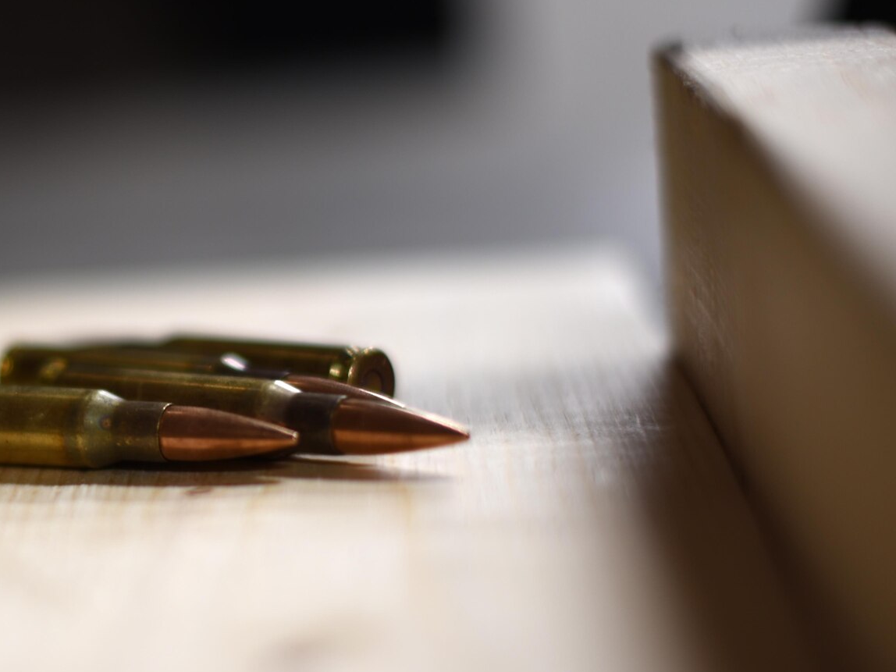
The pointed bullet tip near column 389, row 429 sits 30.9 cm from the camera.
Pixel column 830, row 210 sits 26.5 cm from the camera.
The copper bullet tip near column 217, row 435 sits 31.1 cm from the camera.
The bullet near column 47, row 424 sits 31.7 cm from the camera.
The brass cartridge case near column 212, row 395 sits 32.4 cm from the camera.
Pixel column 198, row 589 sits 28.1 cm from the camera.
